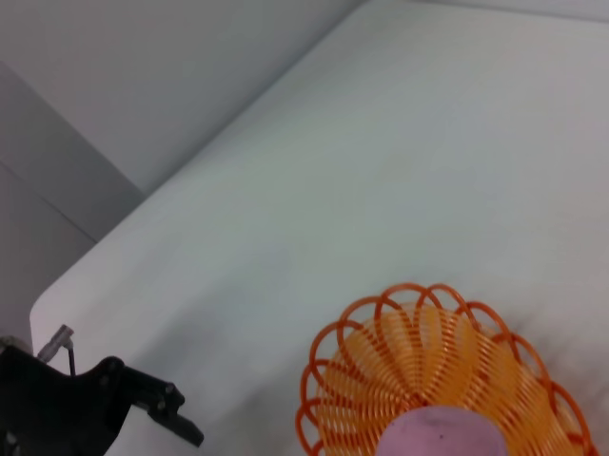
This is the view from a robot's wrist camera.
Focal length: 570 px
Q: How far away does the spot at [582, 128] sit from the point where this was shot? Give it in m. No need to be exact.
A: 0.42 metres
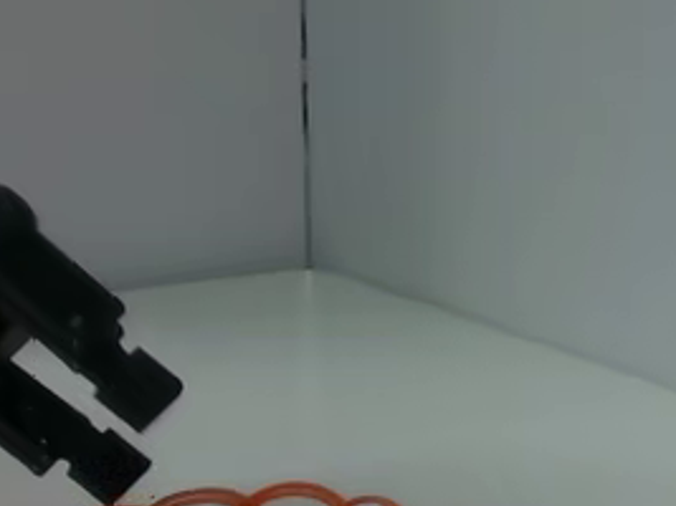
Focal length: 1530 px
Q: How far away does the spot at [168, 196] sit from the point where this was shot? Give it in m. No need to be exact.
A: 1.02 metres
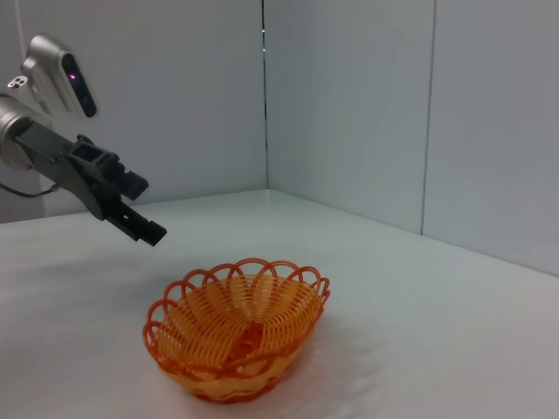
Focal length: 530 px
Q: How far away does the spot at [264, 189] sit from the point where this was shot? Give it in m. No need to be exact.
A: 1.06 metres
